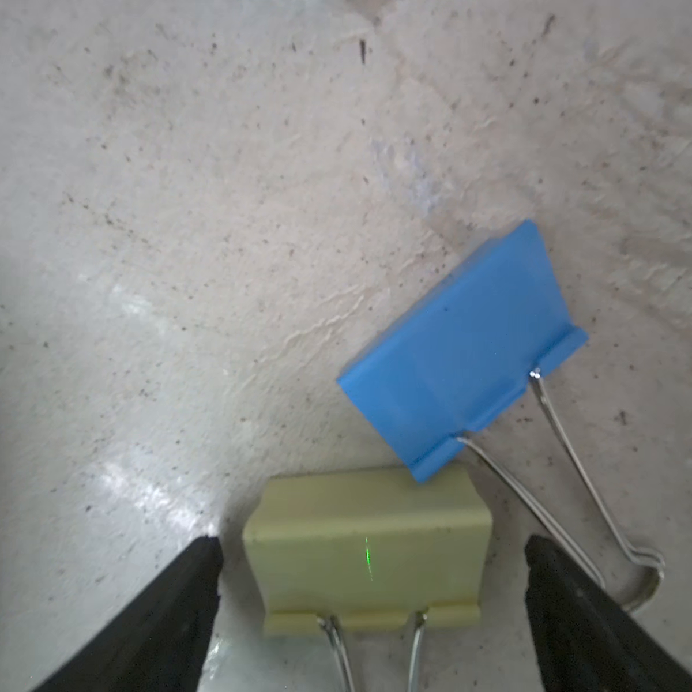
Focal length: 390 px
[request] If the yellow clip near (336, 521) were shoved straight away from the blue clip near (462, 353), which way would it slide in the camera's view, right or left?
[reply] left
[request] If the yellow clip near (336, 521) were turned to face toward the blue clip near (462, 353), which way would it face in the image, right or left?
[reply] right
